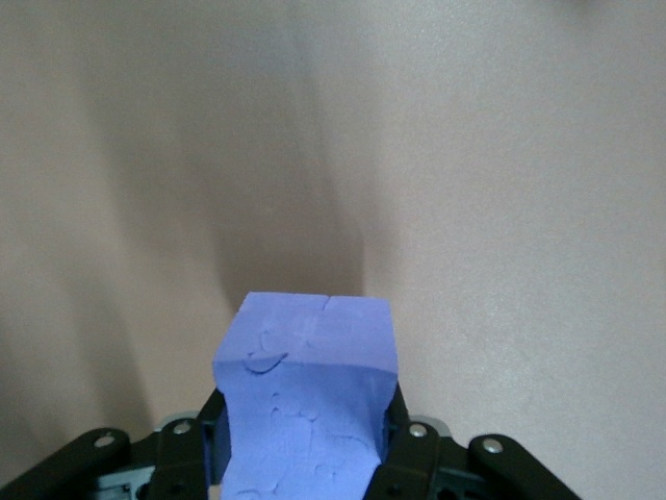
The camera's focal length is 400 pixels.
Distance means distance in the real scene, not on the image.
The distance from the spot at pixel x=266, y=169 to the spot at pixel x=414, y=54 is 9.0 centimetres.
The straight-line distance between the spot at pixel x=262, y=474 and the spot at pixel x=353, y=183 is 13.4 centimetres.
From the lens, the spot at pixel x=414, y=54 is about 18.9 centimetres away.
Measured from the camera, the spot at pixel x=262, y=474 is 12.9 centimetres away.
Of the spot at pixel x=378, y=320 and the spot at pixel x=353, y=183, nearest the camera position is the spot at pixel x=378, y=320.
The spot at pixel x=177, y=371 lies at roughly 23.4 centimetres from the camera.
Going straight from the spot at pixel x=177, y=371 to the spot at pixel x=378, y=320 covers 14.7 centimetres.
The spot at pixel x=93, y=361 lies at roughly 24.0 centimetres from the camera.
